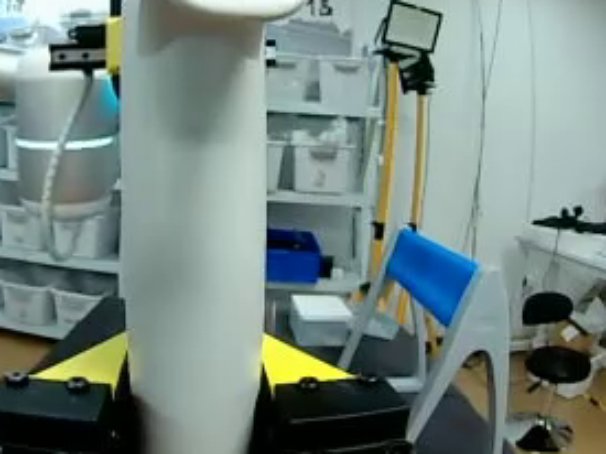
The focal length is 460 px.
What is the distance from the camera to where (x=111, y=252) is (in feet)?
7.564

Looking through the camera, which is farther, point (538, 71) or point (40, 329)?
point (538, 71)

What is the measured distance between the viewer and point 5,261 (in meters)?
2.418

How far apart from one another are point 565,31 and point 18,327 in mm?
4016

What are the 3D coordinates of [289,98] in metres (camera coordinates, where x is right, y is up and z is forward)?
(-0.053, 0.607, 2.151)

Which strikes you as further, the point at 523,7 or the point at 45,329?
the point at 523,7

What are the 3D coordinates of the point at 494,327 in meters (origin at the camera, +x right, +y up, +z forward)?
(0.188, -0.099, 0.417)

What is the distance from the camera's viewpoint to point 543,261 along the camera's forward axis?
9.729ft

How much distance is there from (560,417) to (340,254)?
160.5 centimetres

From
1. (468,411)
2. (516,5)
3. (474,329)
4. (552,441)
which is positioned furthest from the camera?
(516,5)

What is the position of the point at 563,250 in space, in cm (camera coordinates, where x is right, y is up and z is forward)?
(139.7, -16.2, 219.9)

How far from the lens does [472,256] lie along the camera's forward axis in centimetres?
288.3

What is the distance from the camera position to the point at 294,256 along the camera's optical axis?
2.145m

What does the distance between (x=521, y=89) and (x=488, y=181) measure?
66.7 cm

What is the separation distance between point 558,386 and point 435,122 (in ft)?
5.724

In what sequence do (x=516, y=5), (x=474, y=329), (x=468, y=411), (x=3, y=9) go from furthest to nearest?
(x=516, y=5) → (x=3, y=9) → (x=468, y=411) → (x=474, y=329)

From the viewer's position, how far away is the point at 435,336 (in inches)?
101.90

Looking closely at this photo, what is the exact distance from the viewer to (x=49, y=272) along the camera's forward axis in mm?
2404

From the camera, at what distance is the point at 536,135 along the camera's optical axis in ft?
9.353

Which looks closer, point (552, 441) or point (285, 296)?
point (552, 441)

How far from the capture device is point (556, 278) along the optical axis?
2876mm

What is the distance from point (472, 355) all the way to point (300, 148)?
1.679m

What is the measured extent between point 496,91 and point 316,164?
4.946ft
